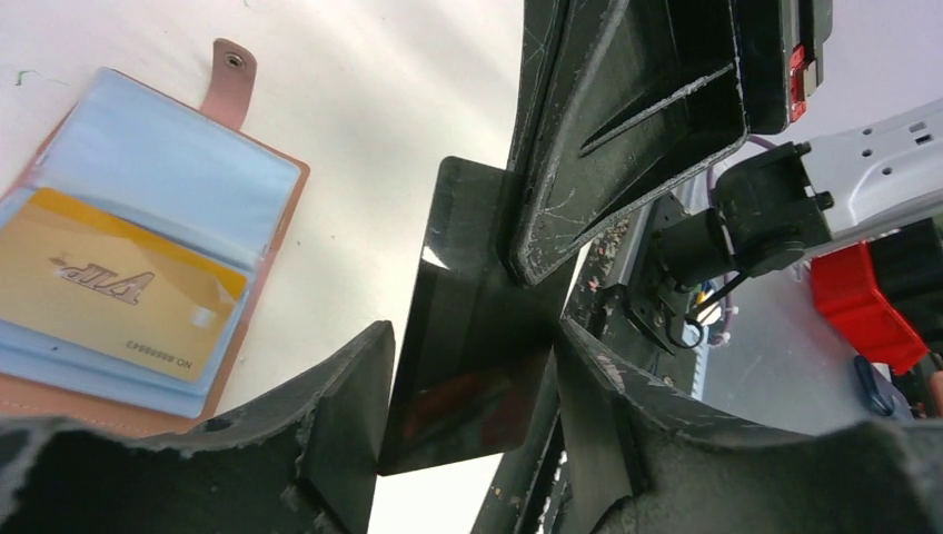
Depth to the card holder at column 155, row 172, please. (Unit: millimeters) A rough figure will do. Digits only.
220
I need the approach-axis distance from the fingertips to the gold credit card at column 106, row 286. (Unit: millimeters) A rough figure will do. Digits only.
39
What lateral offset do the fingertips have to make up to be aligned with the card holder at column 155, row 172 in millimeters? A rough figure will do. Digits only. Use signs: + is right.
-147
